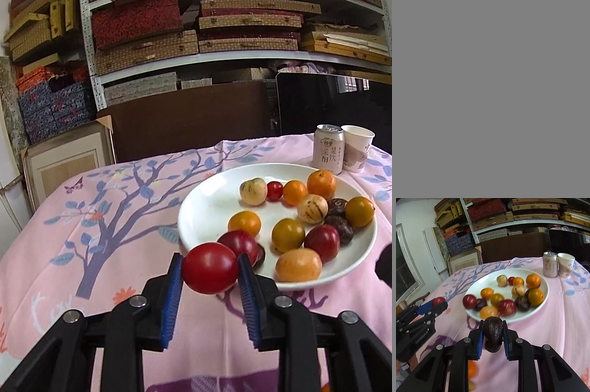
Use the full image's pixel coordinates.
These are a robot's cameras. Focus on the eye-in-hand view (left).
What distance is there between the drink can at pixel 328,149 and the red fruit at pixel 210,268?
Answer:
36.2 cm
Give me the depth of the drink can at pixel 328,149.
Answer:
35.1 cm
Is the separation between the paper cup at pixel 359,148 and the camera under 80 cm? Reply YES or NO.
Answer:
YES
